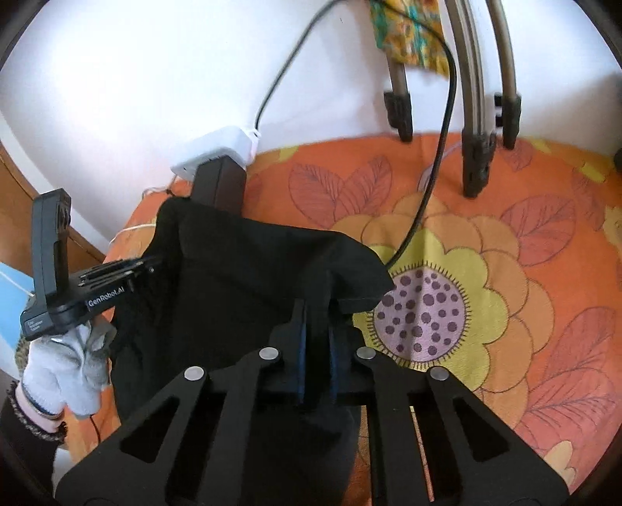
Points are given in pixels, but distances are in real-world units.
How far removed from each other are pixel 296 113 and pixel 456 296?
205 millimetres

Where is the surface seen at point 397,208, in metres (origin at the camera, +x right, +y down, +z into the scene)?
(0.063, -0.028, 0.168)

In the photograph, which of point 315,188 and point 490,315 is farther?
point 315,188

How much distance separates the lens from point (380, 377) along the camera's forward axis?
64mm

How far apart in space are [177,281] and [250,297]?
0.272ft

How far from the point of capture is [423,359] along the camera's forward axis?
0.114 metres

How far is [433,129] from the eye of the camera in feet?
0.620

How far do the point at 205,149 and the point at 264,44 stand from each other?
0.125 meters

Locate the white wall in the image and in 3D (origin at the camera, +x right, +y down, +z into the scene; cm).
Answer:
[156, 77], at (-18.7, -20.3, 18.8)

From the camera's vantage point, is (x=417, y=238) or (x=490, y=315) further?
(x=417, y=238)

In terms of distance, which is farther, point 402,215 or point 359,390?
point 402,215

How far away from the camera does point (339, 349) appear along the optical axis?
83 millimetres

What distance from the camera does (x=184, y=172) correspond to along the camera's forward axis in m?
0.228

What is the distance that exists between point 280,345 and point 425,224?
0.404 ft

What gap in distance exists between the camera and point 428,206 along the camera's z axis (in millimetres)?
158

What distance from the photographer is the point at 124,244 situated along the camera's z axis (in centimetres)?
37.5

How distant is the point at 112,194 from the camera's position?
49.3cm

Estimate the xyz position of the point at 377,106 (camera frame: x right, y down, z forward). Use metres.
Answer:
(0.057, -0.121, 0.175)
